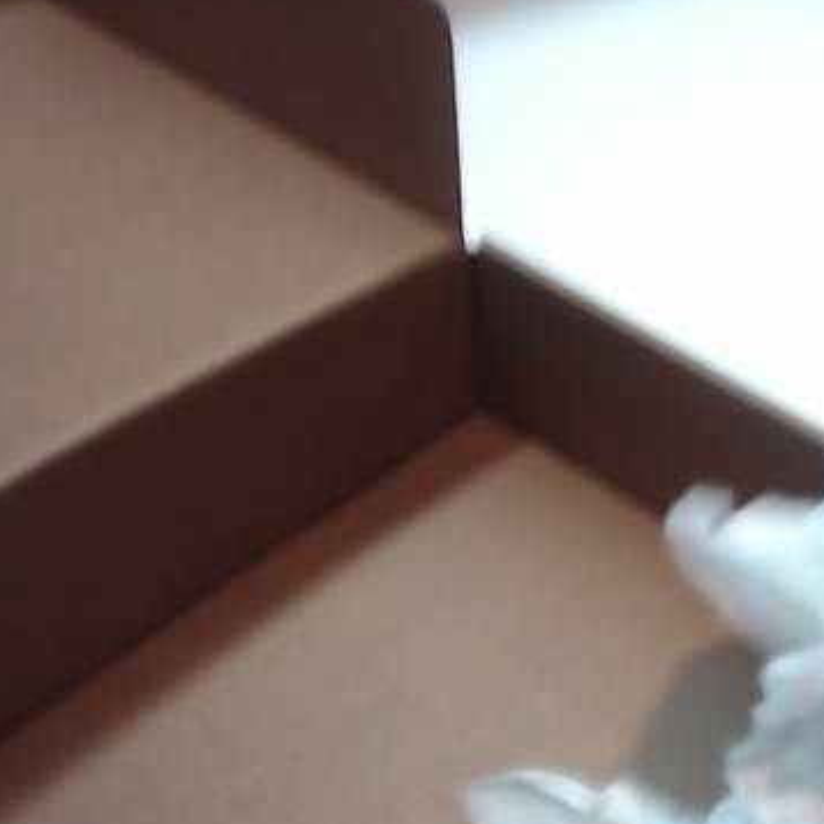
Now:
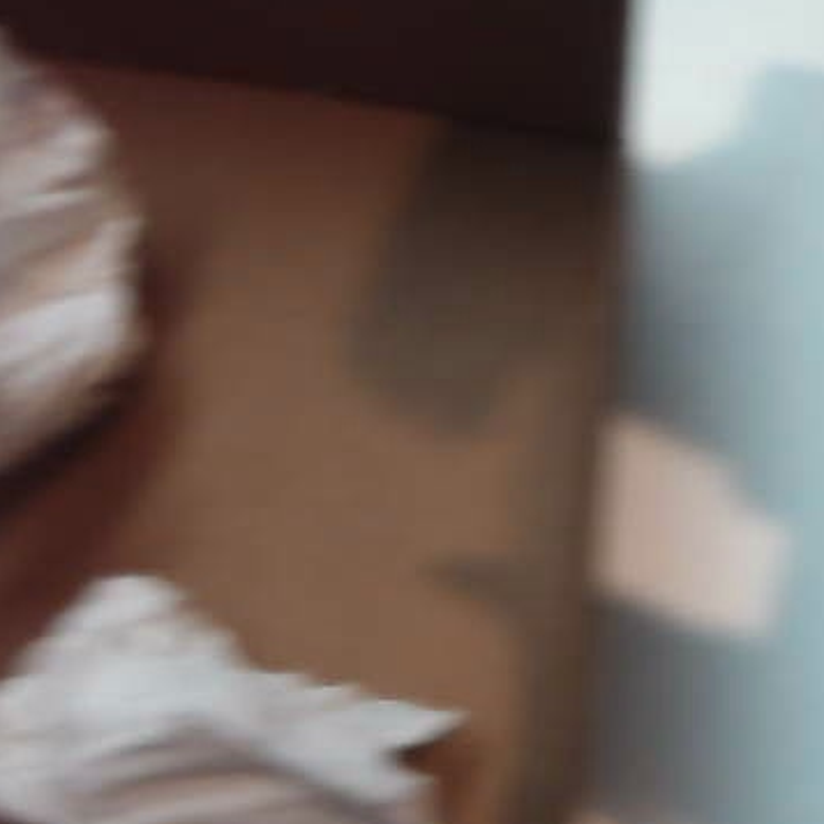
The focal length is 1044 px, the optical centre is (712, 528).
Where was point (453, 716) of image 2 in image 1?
out of view
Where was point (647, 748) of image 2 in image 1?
out of view
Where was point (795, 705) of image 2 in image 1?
out of view
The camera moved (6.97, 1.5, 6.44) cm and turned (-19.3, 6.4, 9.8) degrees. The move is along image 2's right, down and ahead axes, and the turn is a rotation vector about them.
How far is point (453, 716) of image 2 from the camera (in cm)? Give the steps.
Match in image 1: out of view, so can't triangulate
Depth: about 17.0 cm
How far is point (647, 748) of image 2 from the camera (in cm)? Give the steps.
Match in image 1: out of view, so can't triangulate
Depth: about 17.4 cm
